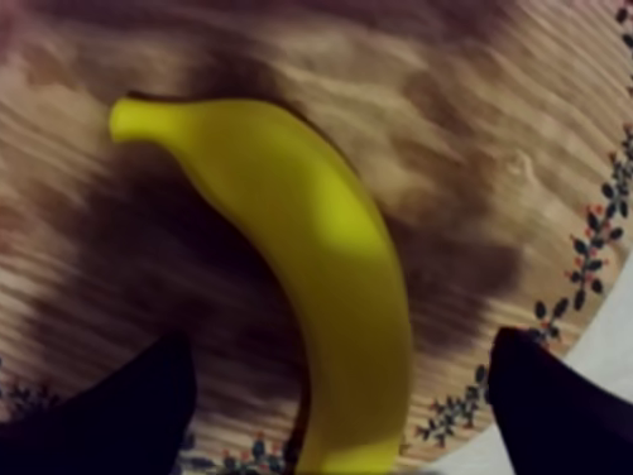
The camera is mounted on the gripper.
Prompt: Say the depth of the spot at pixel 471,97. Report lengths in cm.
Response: 14.8 centimetres.

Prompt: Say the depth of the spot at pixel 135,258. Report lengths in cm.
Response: 14.1 centimetres.

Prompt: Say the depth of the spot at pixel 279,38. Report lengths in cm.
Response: 13.3 centimetres.

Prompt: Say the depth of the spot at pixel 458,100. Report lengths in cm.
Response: 14.7 centimetres.

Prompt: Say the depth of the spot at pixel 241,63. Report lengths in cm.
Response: 13.3 centimetres.

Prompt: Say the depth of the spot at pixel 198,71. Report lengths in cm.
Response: 13.1 centimetres.

